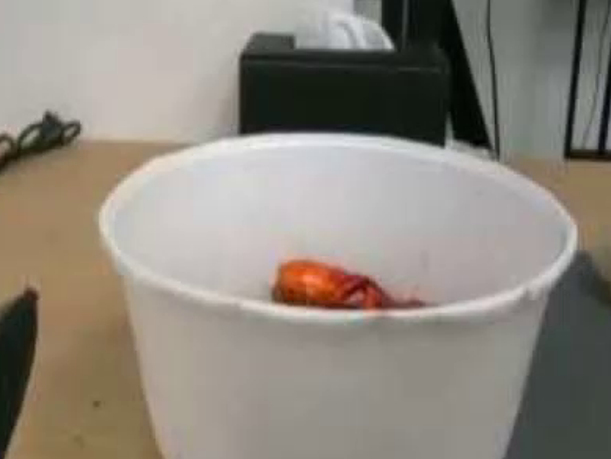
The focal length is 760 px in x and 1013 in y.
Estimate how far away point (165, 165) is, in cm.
43.7
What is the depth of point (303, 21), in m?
0.784
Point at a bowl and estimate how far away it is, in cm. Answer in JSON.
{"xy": [332, 338], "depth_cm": 28.5}
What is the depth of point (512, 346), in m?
0.315
